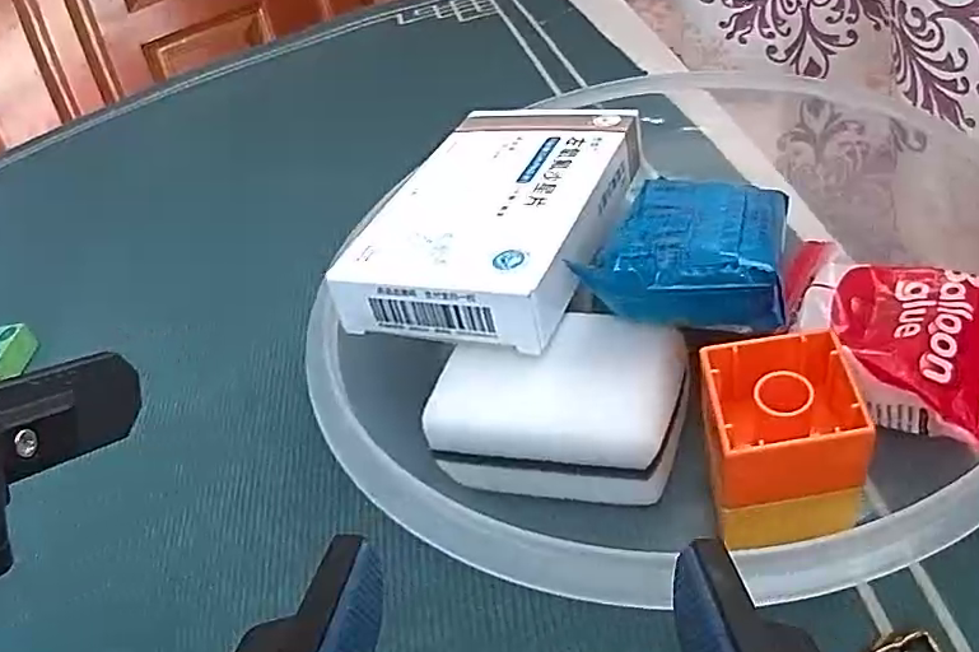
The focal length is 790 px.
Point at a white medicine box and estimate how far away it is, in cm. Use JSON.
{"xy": [484, 237], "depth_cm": 20.8}
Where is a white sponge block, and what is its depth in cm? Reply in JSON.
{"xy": [554, 409], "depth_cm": 18.6}
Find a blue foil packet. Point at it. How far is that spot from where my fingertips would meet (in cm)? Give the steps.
Where the fingertips would meet: pixel (530, 564), depth ≈ 12.9 cm
Blue foil packet: pixel (681, 243), depth ≈ 19.3 cm
Ahead = object depth - fingertip depth = 19.3 - 12.9 = 6.4 cm
Right of the fingertips ≈ 3.8 cm
Down from the fingertips ≈ -6.3 cm
Straight-line distance = √(ahead² + right² + down²) = √(6.4² + 3.8² + (-6.3)²) = 9.8 cm
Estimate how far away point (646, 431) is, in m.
0.178
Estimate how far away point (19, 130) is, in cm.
100.8
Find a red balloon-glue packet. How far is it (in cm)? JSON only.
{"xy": [936, 339], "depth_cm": 17.7}
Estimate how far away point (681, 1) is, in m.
0.356
